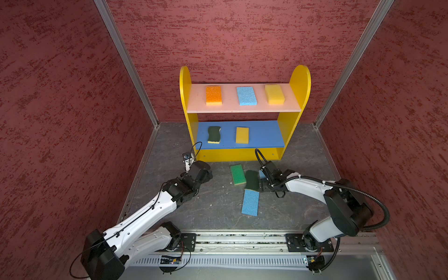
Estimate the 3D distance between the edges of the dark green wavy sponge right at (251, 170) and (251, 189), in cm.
11.2
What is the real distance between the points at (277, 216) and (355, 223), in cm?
43.9
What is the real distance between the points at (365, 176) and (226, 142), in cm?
71.5
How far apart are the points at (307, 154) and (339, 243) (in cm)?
49.8
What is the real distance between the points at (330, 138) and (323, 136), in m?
0.098
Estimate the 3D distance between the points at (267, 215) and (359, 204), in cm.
45.4
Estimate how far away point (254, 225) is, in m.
0.811
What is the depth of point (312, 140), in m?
1.149
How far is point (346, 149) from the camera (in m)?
0.981
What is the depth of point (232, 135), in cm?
96.4
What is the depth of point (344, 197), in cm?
50.6
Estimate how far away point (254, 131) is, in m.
0.981
